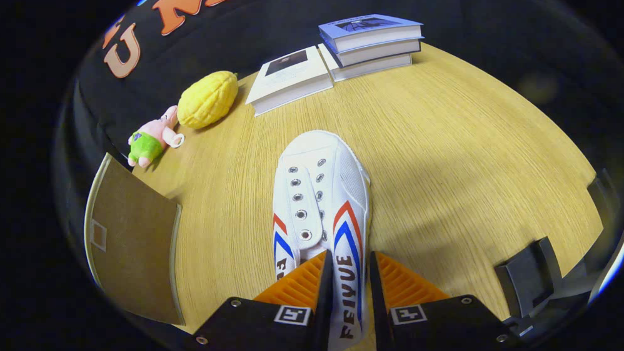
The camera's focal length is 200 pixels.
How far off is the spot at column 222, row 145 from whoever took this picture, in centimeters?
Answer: 36.1 cm.
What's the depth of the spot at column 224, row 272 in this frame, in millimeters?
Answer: 208 mm.
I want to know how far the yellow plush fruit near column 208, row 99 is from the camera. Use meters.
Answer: 0.372 m.
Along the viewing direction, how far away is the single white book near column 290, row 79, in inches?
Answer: 13.5 in.
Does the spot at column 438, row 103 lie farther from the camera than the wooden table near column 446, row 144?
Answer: Yes.
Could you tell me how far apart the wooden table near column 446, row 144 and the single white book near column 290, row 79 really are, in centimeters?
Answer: 29.6 cm.
